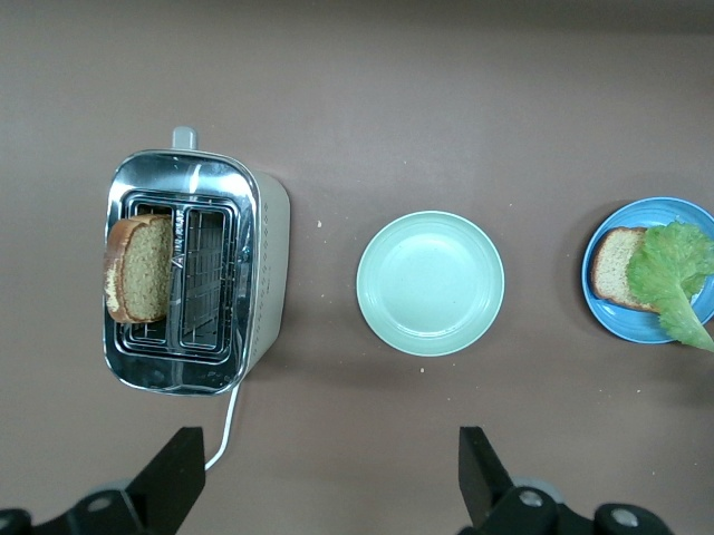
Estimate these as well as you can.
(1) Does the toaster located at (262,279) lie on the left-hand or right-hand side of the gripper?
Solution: Left
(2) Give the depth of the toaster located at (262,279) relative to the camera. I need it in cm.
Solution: 45.7 cm
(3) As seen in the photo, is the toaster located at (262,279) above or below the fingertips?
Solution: Above
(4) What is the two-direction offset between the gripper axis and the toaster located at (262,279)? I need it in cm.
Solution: 9.4 cm to the left / 2.9 cm up
